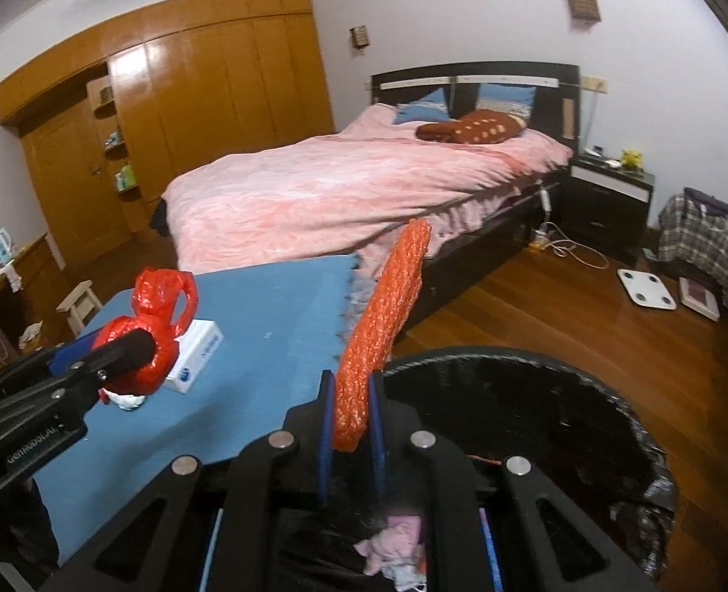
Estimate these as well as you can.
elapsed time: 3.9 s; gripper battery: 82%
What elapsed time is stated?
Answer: The stated elapsed time is 3.9 s.
What is the direct line distance between the black-lined trash bin at (603, 408) and the point at (615, 373)?
Answer: The distance separating the black-lined trash bin at (603, 408) and the point at (615, 373) is roughly 823 mm.
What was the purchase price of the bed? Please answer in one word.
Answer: Unknown
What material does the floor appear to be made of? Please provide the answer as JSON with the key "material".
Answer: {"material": "wood"}
The black-lined trash bin at (603, 408) — depth?
Answer: The distance between the lens and the black-lined trash bin at (603, 408) is 211 mm.
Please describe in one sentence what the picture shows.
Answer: The picture shows a bedroom in which a black gripper holds a wrinkled orange-red object above a container with a black plastic lining, with a blue-covered surface and a bed in view.
Tell me the distance from the viewpoint to the point at (497, 446).
Answer: In camera coordinates, the point at (497, 446) has a depth of 293 mm.
